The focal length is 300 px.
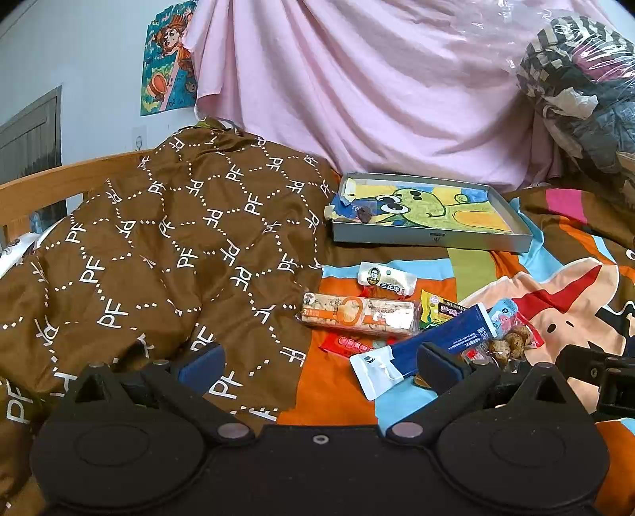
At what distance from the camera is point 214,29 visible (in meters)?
0.522

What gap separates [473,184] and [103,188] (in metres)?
0.735

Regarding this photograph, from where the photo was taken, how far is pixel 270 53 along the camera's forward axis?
1.803 ft

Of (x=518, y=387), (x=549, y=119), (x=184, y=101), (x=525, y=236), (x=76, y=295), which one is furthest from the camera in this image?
(x=184, y=101)

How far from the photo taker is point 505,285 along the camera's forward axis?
0.391 meters

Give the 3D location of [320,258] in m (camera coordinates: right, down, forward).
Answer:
(-0.001, -0.023, 0.465)

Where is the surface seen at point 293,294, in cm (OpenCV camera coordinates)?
(-3.4, 2.5, 36.4)

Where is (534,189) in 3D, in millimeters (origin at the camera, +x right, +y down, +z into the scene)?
(469, -185, 508)

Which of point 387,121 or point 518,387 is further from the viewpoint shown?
point 387,121

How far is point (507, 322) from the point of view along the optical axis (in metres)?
0.318

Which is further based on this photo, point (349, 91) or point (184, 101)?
point (184, 101)

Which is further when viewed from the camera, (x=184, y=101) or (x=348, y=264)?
(x=184, y=101)

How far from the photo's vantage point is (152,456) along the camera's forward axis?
1.77 inches

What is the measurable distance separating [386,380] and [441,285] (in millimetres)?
203

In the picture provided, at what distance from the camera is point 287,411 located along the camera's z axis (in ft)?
0.765

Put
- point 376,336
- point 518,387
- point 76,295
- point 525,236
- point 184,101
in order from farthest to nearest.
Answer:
point 184,101
point 525,236
point 376,336
point 76,295
point 518,387

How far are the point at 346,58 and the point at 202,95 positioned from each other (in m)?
0.358

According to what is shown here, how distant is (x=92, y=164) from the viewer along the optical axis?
0.382m

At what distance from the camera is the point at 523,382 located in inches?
2.82

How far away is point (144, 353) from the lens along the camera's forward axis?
0.191 metres

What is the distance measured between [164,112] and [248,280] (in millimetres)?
698

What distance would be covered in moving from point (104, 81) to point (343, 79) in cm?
81.5

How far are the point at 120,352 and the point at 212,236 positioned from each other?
0.248 meters
